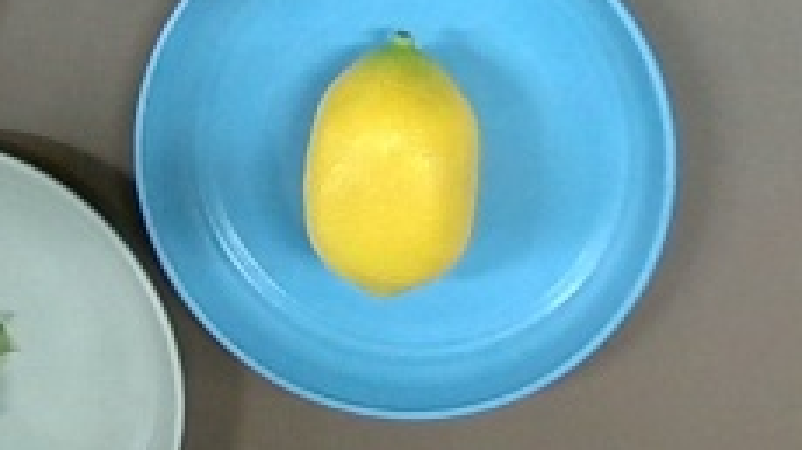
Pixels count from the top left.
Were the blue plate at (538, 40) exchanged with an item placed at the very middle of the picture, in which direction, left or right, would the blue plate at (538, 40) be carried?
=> left
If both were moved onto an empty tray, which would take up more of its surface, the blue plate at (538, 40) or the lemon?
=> the blue plate
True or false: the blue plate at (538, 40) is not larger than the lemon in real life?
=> false
